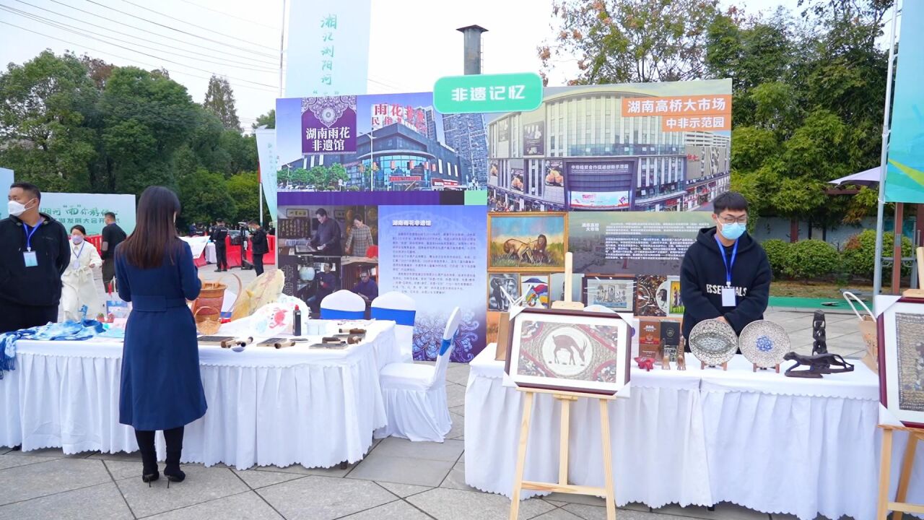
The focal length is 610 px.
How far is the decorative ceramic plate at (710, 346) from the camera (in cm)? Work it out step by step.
Edges: (688, 343), (738, 343)
True span ≈ 24.0 cm
Span in pixels = 738 − 688 = 50 px
Distance = focal length × true span ÷ span in pixels = 610 × 24.0 ÷ 50 = 292.8 cm
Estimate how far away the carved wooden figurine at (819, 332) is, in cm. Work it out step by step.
Edges: (817, 309), (820, 354)
True span ≈ 22.1 cm
Span in pixels = √((820 − 817)² + (354 − 309)²) = 45 px
Distance = focal length × true span ÷ span in pixels = 610 × 22.1 ÷ 45 = 299.6 cm
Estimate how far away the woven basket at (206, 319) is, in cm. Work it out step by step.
Edges: (207, 298), (207, 335)
True span ≈ 22.8 cm
Span in pixels = 335 − 298 = 37 px
Distance = focal length × true span ÷ span in pixels = 610 × 22.8 ÷ 37 = 375.9 cm
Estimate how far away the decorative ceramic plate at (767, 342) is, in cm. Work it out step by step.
Edges: (764, 319), (764, 368)
True span ≈ 23.1 cm
Span in pixels = 368 − 319 = 49 px
Distance = focal length × true span ÷ span in pixels = 610 × 23.1 ÷ 49 = 287.6 cm
